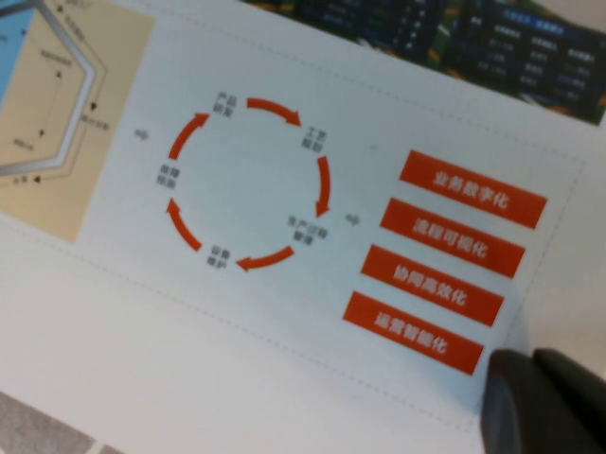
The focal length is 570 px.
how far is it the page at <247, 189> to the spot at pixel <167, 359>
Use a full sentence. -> Taking depth into account, the page at <247, 189> and the spot at pixel <167, 359> are 4.8 cm apart.
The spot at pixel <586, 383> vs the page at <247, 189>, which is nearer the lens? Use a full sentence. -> Looking at the spot at pixel <586, 383> and the page at <247, 189>, the camera sits closer to the spot at pixel <586, 383>.
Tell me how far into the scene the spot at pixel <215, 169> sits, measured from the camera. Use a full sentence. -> The spot at pixel <215, 169> sits 14.5 cm from the camera.
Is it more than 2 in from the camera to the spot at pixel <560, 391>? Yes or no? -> yes
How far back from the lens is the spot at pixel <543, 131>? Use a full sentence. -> The depth of the spot at pixel <543, 131> is 12.9 cm.
